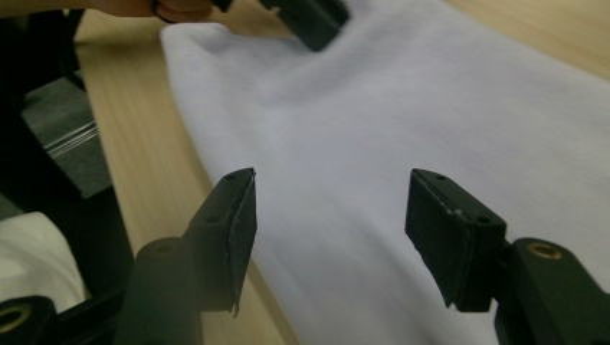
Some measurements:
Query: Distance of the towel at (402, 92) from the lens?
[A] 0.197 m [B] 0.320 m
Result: [A]
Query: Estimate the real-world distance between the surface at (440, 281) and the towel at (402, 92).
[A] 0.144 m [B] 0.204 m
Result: [A]
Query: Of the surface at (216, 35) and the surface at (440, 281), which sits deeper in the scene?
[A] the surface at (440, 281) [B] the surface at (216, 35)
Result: [B]
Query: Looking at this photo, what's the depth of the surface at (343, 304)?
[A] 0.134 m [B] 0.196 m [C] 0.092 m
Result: [A]
